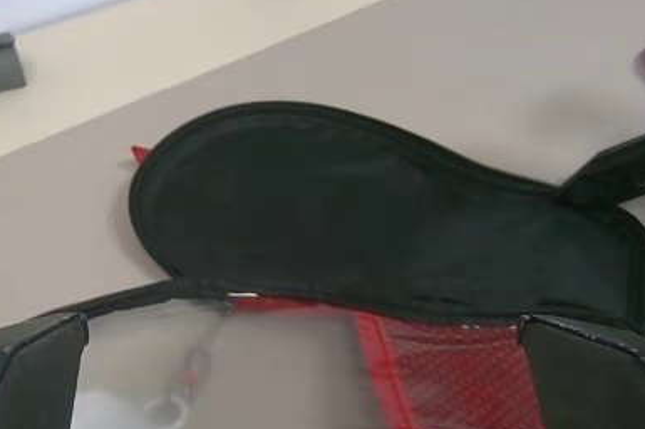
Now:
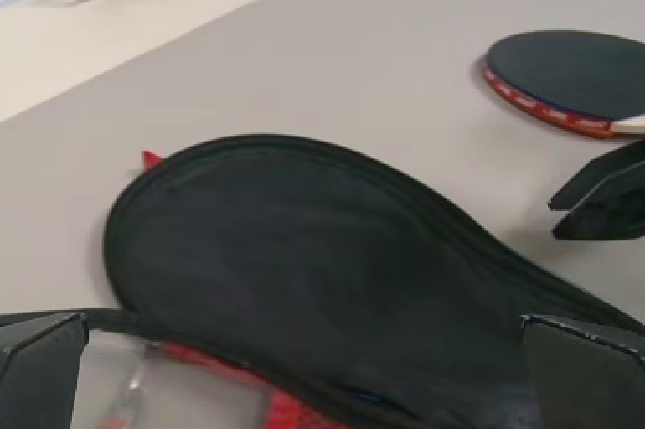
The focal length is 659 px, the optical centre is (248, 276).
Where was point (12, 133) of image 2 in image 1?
[186, 94]
